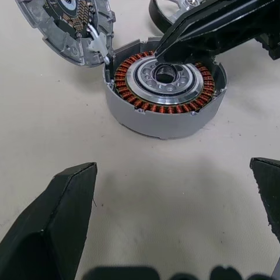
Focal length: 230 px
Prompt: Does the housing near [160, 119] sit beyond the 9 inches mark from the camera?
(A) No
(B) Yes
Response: (A)

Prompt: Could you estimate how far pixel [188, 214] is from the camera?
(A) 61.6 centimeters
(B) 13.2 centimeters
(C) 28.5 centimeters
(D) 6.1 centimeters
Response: (B)

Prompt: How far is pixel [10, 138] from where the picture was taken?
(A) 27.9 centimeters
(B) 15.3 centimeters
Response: (B)

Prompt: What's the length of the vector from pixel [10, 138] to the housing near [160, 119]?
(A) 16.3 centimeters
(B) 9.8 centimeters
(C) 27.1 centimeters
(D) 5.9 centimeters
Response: (B)

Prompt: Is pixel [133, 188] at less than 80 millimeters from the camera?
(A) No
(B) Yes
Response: (A)

